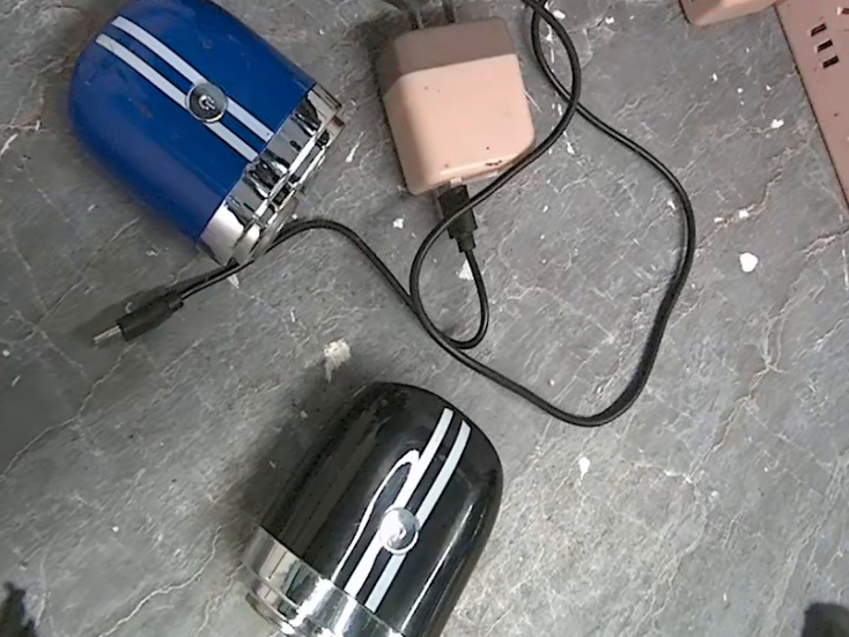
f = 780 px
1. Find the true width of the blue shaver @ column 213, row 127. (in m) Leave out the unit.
0.065
